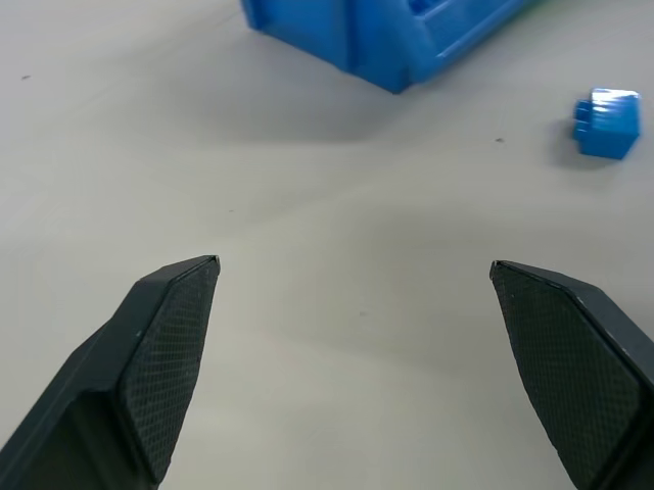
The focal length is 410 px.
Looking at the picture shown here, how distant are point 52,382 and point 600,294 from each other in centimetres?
9.3

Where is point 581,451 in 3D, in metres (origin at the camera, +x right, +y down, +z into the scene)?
(0.043, 0.035, 0.068)

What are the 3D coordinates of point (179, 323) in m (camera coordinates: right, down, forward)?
(-0.028, 0.014, 0.075)

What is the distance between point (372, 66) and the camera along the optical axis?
0.760ft

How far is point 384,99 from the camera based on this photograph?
9.49 inches

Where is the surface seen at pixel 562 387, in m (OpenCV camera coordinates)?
(0.043, 0.026, 0.073)

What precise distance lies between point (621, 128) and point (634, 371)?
0.166m

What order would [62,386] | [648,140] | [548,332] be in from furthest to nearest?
1. [648,140]
2. [548,332]
3. [62,386]

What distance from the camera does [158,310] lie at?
68 millimetres

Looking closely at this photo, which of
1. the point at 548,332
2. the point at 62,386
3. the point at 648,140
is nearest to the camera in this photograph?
the point at 62,386

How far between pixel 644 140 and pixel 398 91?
12.6cm

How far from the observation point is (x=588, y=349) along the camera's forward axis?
6.6 cm

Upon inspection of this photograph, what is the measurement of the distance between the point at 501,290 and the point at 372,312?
0.057 meters

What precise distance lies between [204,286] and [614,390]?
3.14 inches

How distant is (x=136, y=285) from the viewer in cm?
7.6

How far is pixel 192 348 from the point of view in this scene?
0.083 metres

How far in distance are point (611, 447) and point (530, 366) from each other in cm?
2.2

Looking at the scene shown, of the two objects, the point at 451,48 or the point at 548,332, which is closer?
the point at 548,332

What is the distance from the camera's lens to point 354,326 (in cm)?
14.3

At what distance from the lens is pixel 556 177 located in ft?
0.612

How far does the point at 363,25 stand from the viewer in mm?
213

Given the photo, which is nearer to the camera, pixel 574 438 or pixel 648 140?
pixel 574 438

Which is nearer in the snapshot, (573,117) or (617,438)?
(617,438)
